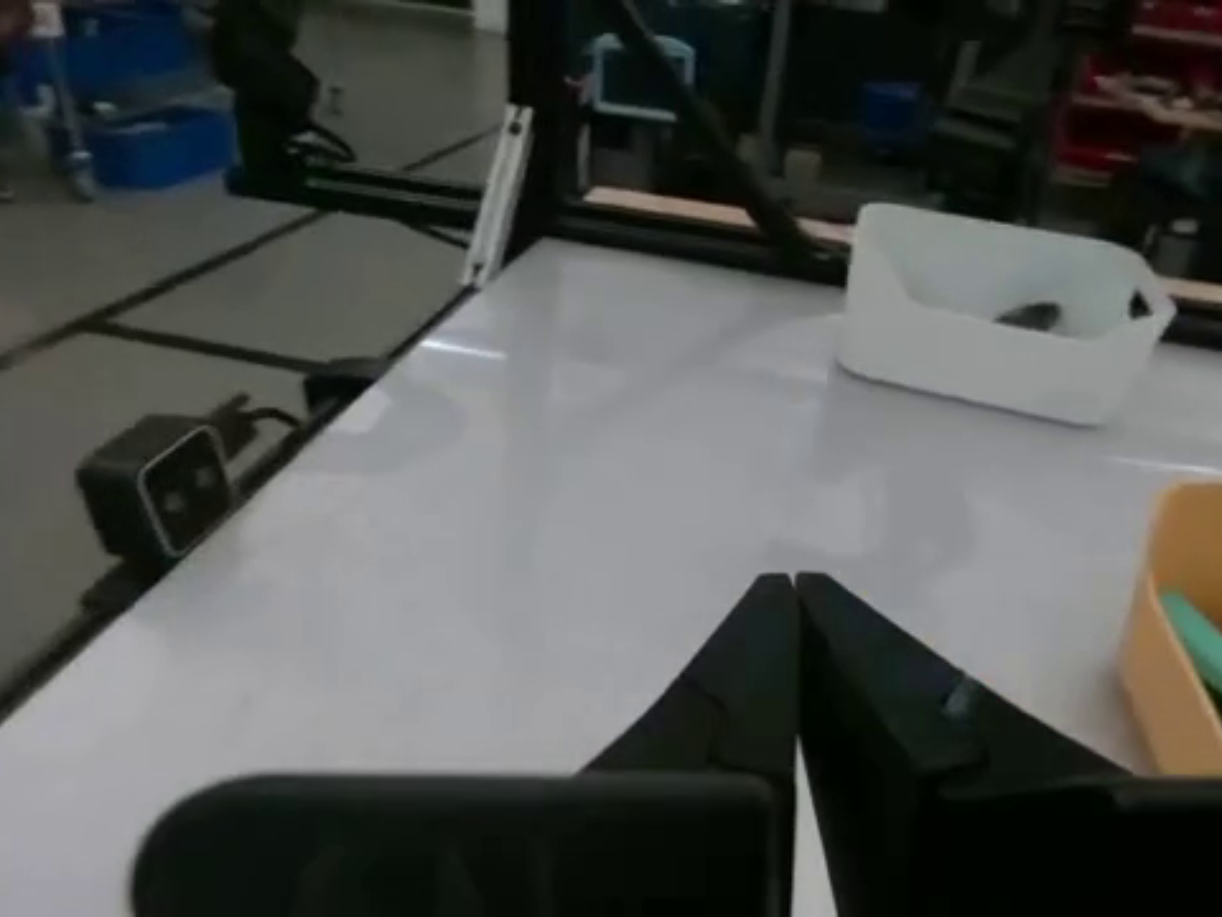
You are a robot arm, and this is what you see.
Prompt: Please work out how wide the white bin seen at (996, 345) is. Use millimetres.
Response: The white bin seen at (996, 345) is roughly 188 millimetres across.

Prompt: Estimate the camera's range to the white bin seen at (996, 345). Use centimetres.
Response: Measured from the camera, the white bin seen at (996, 345) is 50.6 centimetres away.

